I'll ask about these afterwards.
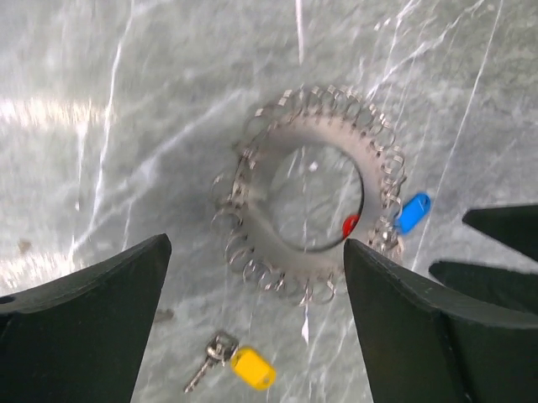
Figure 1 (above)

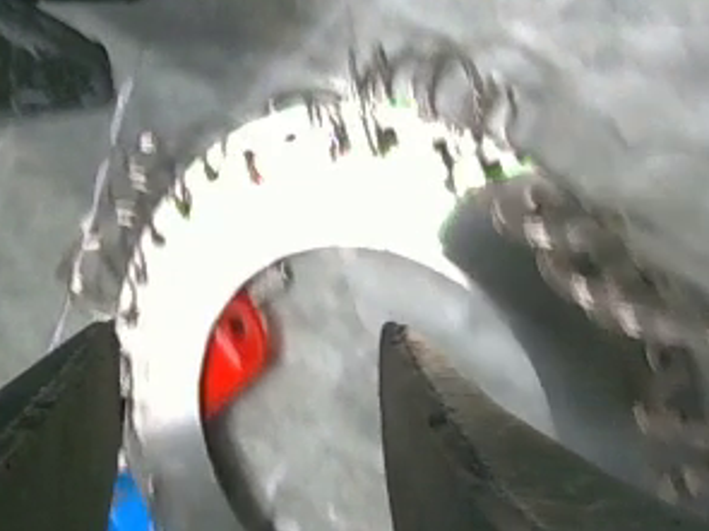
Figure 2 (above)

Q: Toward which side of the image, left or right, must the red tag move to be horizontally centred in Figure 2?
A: right
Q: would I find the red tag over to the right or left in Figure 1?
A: right
